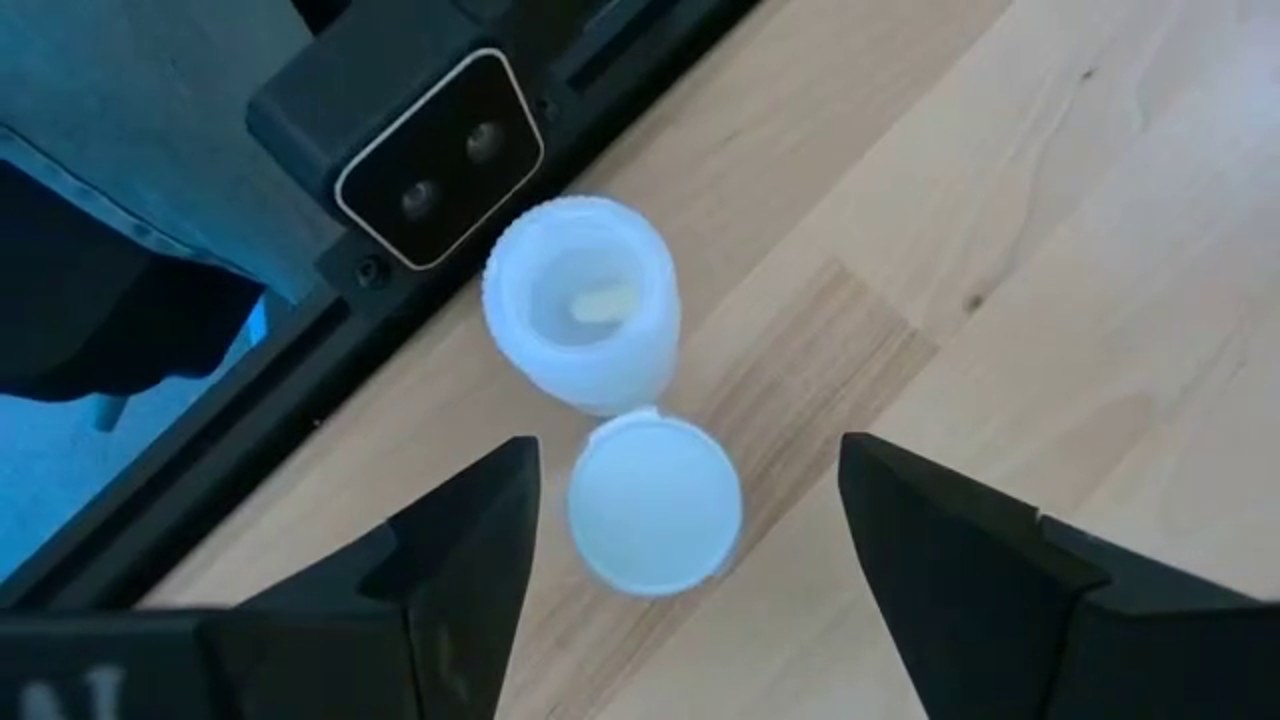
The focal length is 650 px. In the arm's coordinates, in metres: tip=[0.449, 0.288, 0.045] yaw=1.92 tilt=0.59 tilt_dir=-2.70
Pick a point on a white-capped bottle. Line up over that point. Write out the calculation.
White-capped bottle: pixel (655, 499)
Where the gripper would land: (703, 464)
Offset right in the picture ≈ -0.007 m
Offset up in the picture ≈ -0.006 m
Picture right, in the arm's axes = (cos(yaw), sin(yaw)) = (cos(1.92), sin(1.92)) = (-0.342, 0.940)
Picture up, in the arm's axes = (-sin(yaw), cos(yaw)) = (-0.940, -0.342)
Move = offset right × picture right + offset up × picture up = -0.007 × (-0.342, 0.940) + (-0.006) × (-0.940, -0.342) = (0.008, -0.005) m
Goal = tip + move = (0.449, 0.288) + (0.008, -0.005) = (0.457, 0.283) m
Distance to move = √(0.008² + (-0.005)²) = 0.009 m
Already lined up (within 0.02 m)? 0.009 < 0.02, so yes
